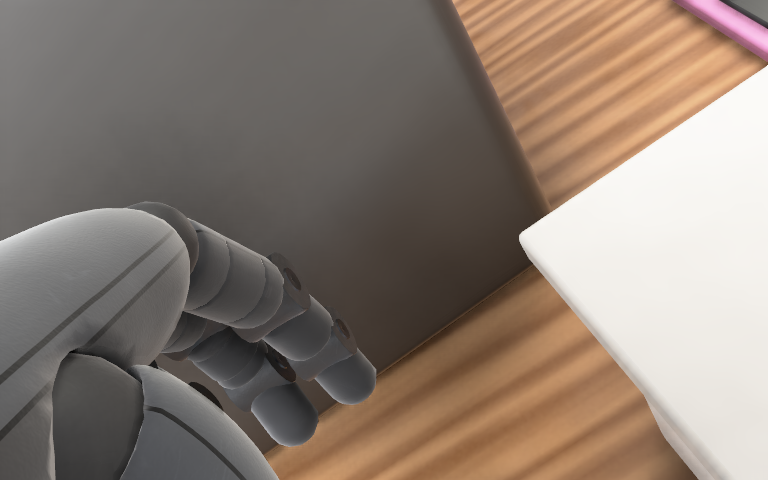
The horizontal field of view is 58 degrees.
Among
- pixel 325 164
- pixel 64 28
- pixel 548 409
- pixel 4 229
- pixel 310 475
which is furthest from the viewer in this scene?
pixel 310 475

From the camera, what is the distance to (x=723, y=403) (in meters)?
0.116

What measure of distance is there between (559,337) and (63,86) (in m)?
0.184

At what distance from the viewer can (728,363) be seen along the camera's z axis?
0.120 m

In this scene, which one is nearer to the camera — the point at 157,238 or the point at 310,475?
the point at 157,238

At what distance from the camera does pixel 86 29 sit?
17.0 cm

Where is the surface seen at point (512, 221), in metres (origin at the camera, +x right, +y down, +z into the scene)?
(0.049, -0.007, 0.260)

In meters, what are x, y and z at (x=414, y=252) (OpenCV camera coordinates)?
(0.011, 0.005, 0.250)

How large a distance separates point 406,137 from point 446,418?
10.8 centimetres

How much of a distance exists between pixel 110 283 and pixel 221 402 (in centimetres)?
17.0

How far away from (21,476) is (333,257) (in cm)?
17.3

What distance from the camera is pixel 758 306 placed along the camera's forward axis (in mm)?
124

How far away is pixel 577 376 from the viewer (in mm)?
243

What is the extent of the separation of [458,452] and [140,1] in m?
0.178

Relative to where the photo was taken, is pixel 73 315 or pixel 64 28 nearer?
pixel 73 315

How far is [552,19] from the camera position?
38.4 centimetres

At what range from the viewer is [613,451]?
22.1 cm

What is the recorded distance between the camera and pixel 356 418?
27.7 cm

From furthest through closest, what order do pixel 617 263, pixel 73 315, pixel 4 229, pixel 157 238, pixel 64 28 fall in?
pixel 4 229 → pixel 64 28 → pixel 617 263 → pixel 157 238 → pixel 73 315

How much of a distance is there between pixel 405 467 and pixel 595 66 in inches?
8.47

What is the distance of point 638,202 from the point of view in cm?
15.1

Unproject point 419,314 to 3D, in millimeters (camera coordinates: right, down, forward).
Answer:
(14, 29, 270)
